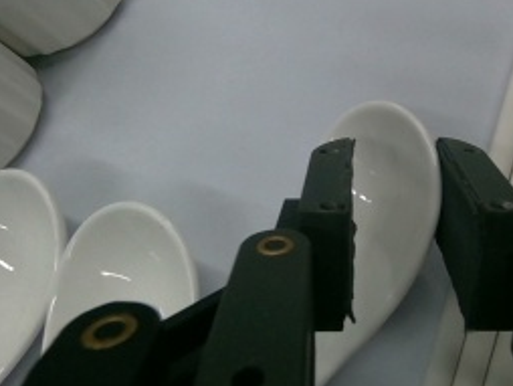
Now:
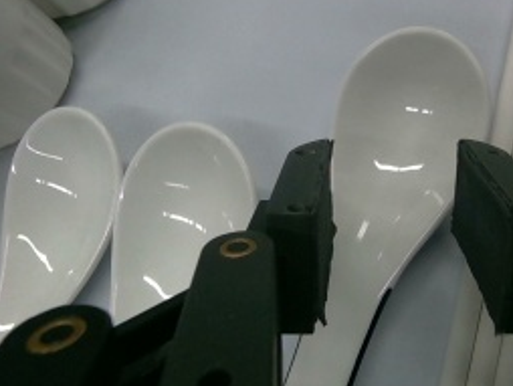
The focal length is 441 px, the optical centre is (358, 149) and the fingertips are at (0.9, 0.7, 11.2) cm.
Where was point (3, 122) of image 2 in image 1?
out of view
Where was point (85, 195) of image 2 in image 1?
[24, 269]
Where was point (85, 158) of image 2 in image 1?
[29, 228]
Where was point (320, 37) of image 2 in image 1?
[296, 97]
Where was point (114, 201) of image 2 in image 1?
[52, 278]
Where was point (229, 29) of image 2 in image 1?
[204, 80]
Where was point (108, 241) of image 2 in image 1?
[41, 322]
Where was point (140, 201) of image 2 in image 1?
[77, 283]
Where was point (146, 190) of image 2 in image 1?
[84, 272]
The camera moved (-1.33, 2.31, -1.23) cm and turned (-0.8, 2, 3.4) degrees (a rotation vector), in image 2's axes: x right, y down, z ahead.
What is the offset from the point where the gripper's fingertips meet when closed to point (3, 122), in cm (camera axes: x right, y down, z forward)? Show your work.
Same point in image 1: out of view, so can't triangulate
Estimated depth ≈ 15.0 cm
Right of the camera = (x - centre x) · depth / focal length = (3 - 358) · 15.0 / 441 = -12.1 cm
Down from the camera = (y - centre y) · depth / focal length = (122 - 149) · 15.0 / 441 = -0.9 cm
Offset = (right, down, depth) - fingertips = (-12.1, -0.9, 15.0) - (0.9, 0.7, 11.2) = (-13.0, -1.6, 3.8) cm
Between the fingers? no
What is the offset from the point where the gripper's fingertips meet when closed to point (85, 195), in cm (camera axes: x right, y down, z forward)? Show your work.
Same point in image 1: (24, 269)
Lens distortion: small
Without the rotation = (24, 269) rotated by (0.8, -2, -3.4) degrees = (8, 286)
Parallax in y = 286 - 195 = 91 px
Pixels from centre = 286 - 149 = 137 px
Depth = (focal length · move down - pixels from centre · move ahead) / parallax = (441 · 2.31 - 137 · (-1.23)) / 91 = (1018.71 - (-168.51)) / 91 = 1187.22 / 91 = 13.0 cm
Right of the camera = (x - centre x) · depth / focal length = (85 - 358) · 13.0 / 441 = -8.0 cm
Down from the camera = (y - centre y) · depth / focal length = (195 - 149) · 13.0 / 441 = 1.4 cm
Offset = (right, down, depth) - fingertips = (-8.0, 1.4, 13.0) - (0.9, 0.7, 11.2) = (-8.9, 0.7, 1.8) cm
Between the fingers? no
